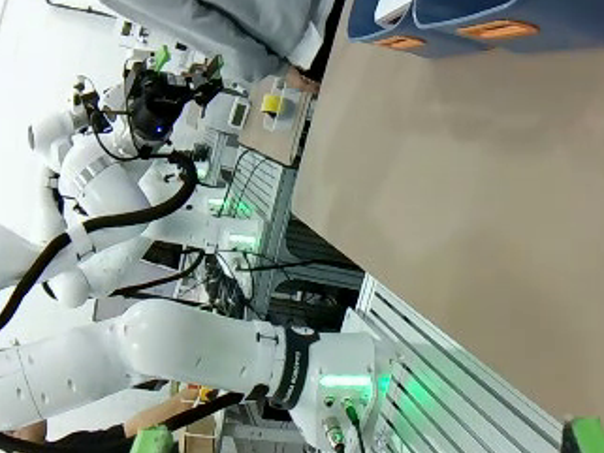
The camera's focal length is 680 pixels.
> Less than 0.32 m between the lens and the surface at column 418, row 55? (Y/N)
N
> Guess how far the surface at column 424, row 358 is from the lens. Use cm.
93 cm
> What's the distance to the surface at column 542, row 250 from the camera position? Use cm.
47 cm
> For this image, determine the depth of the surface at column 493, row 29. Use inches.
18 in
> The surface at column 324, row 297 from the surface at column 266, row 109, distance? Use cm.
79 cm
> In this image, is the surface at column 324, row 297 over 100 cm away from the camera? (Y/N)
Y
